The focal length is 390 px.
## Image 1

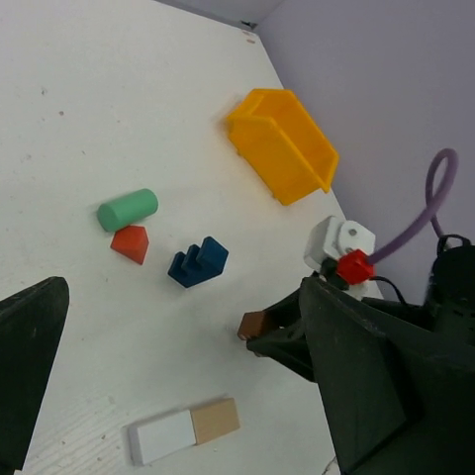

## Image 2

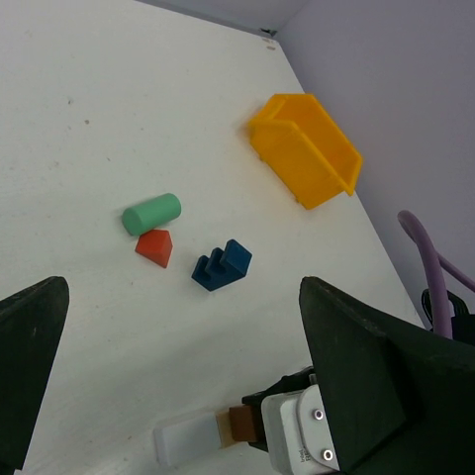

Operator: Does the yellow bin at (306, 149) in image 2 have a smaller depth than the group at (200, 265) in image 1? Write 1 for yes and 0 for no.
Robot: 0
